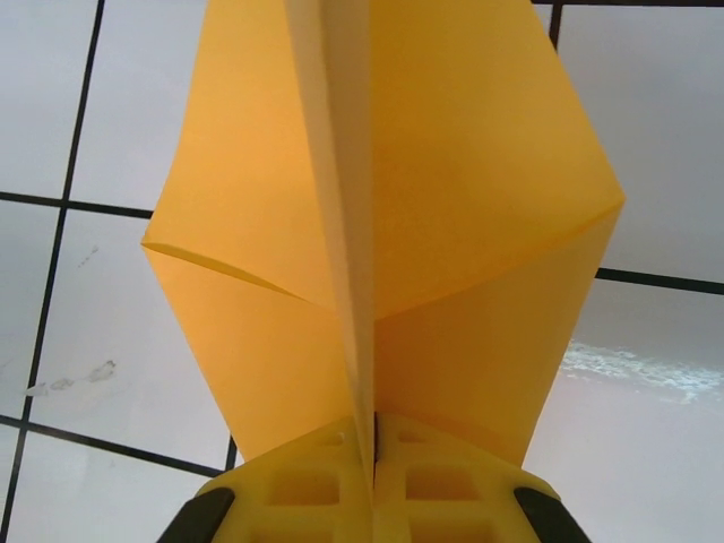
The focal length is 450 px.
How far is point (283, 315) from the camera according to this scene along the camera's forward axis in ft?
0.314

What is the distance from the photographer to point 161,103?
19.5cm

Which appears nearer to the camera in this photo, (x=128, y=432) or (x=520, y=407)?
(x=520, y=407)

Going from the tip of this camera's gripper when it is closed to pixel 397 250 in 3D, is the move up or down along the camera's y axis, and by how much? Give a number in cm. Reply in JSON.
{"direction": "up", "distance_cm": 4.0}

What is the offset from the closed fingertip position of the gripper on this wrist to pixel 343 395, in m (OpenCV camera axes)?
(-0.006, -0.009, 0.004)

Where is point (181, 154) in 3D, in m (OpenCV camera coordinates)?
(-0.040, -0.027, 0.098)

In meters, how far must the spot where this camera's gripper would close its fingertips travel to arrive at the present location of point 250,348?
0.033

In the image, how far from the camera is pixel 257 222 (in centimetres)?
9.6

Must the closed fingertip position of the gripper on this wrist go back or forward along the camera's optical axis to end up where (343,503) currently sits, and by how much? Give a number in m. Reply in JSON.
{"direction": "back", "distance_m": 0.034}

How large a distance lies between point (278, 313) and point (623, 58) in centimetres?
15.6

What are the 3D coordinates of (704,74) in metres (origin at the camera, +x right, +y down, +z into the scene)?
(0.119, -0.070, 0.154)

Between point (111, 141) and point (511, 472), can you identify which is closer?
point (511, 472)

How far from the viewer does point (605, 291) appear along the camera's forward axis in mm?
156

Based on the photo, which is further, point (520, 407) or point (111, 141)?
point (111, 141)

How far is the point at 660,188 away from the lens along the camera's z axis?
0.509ft

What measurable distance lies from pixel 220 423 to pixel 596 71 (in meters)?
0.197

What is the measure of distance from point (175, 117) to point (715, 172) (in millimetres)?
209

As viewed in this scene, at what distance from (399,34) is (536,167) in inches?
1.49

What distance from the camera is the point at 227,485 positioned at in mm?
64

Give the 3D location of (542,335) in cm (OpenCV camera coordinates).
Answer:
(3.8, 1.2, 9.3)

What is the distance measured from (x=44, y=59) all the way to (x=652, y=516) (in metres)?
0.313

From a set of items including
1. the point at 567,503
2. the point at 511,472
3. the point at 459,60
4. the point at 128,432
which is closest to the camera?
the point at 511,472

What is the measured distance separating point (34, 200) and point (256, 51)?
17.2cm

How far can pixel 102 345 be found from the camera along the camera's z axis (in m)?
0.193

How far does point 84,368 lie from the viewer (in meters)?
0.194

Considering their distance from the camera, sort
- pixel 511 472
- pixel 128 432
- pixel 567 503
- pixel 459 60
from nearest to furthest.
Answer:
pixel 511 472, pixel 459 60, pixel 567 503, pixel 128 432

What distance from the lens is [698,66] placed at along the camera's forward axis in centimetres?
15.5
